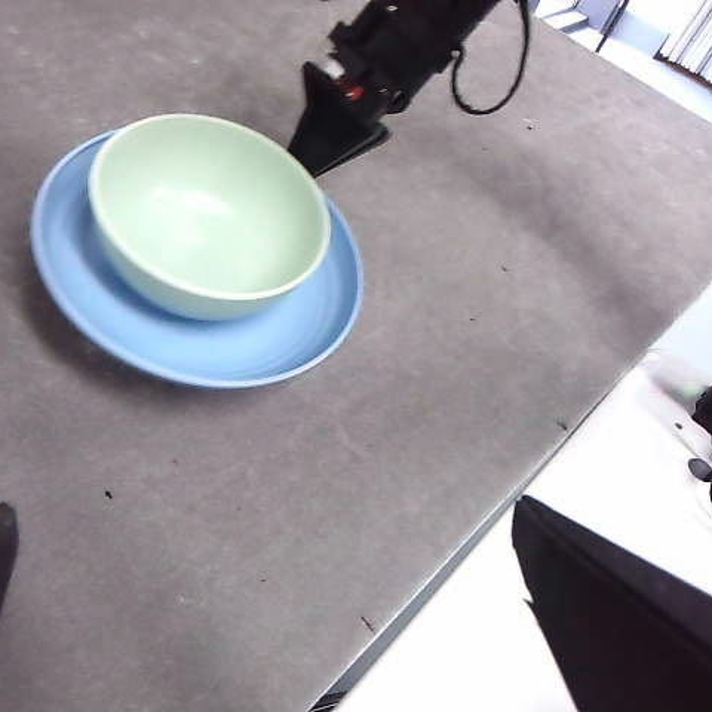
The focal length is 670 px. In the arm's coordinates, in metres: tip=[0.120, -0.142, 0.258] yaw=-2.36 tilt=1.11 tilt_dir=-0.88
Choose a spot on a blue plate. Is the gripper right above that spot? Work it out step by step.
Blue plate: at (272, 331)
Where the gripper would land: below the picture
Offset right in the picture ≈ 0.040 m
Offset up in the picture ≈ 0.256 m
Picture right, in the arm's axes = (cos(yaw), sin(yaw)) = (cos(-2.36), sin(-2.36)) = (-0.710, -0.704)
Picture up, in the arm's axes = (-sin(yaw), cos(yaw)) = (0.704, -0.710)
Move = offset right × picture right + offset up × picture up = 0.040 × (-0.710, -0.704) + 0.256 × (0.704, -0.710) = (0.152, -0.210) m
New position = tip + move = (0.120, -0.142) + (0.152, -0.210) = (0.272, -0.352) m
Length of the move = √(0.152² + (-0.210)²) = 0.259 m
Lined up (within 0.02 m)? 0.259 ≥ 0.02, so no
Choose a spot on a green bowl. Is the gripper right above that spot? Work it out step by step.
Green bowl: at (209, 212)
Where the gripper would land: below the picture
Offset right in the picture ≈ -0.010 m
Offset up in the picture ≈ 0.335 m
Picture right, in the arm's axes = (cos(yaw), sin(yaw)) = (cos(-2.36), sin(-2.36)) = (-0.710, -0.704)
Picture up, in the arm's axes = (-sin(yaw), cos(yaw)) = (0.704, -0.710)
Move = offset right × picture right + offset up × picture up = -0.010 × (-0.710, -0.704) + 0.335 × (0.704, -0.710) = (0.243, -0.231) m
New position = tip + move = (0.120, -0.142) + (0.243, -0.231) = (0.363, -0.373) m
Length of the move = √(0.243² + (-0.231)²) = 0.335 m
Lined up (within 0.02 m)? 0.335 ≥ 0.02, so no
